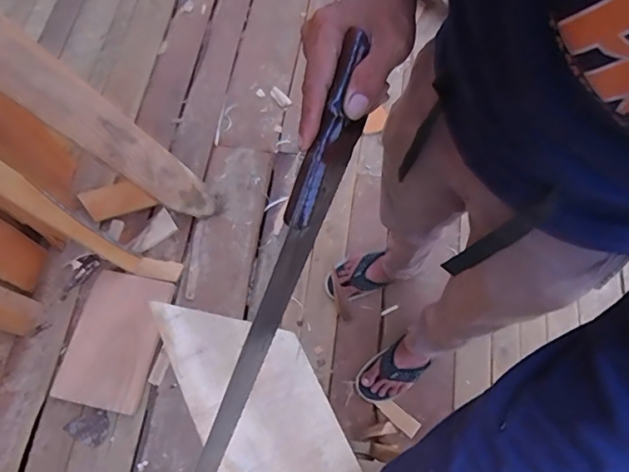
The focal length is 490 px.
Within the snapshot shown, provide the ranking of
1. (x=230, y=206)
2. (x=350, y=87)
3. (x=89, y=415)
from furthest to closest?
1. (x=230, y=206)
2. (x=89, y=415)
3. (x=350, y=87)

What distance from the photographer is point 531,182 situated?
0.43m

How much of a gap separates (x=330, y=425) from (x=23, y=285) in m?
1.07

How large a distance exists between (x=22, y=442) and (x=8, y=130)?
2.371ft

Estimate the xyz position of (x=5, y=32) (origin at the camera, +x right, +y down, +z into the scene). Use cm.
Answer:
(-54.7, -36.0, 86.8)

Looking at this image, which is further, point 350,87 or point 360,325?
point 360,325

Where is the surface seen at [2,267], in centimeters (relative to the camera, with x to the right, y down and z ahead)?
(-72.7, 7.5, 114.3)

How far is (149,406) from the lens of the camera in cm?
118.7

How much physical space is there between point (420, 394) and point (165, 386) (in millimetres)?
622

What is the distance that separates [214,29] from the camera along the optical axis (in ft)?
5.18

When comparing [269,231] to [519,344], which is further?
[269,231]

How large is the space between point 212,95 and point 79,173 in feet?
1.47

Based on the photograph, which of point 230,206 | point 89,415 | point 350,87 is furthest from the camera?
point 230,206

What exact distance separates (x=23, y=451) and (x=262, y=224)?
0.79m

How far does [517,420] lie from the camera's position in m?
0.32

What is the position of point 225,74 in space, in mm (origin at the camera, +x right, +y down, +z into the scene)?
(-274, -501, 1521)

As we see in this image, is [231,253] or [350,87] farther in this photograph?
[231,253]

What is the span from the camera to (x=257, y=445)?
455 millimetres

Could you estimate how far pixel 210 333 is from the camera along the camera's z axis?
1.601 feet

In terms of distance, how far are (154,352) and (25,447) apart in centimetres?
36.3

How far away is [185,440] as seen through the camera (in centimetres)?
115.5

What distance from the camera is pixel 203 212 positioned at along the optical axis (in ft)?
4.41

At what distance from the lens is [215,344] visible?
484mm
